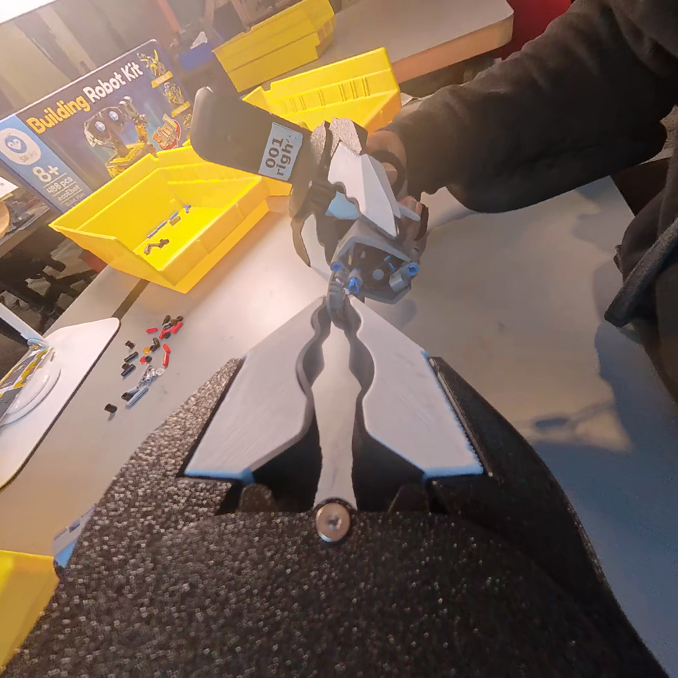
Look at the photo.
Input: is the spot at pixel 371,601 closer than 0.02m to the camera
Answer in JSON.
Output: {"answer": false}
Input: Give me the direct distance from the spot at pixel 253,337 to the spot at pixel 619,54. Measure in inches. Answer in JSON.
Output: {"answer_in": 15.2}
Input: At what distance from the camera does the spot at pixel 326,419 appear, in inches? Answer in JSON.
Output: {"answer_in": 8.9}
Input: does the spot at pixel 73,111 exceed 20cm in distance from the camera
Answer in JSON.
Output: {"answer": true}
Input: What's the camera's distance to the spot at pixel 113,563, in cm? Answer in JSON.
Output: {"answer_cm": 5.2}
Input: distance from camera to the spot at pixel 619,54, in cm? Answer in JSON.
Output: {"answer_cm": 22.6}
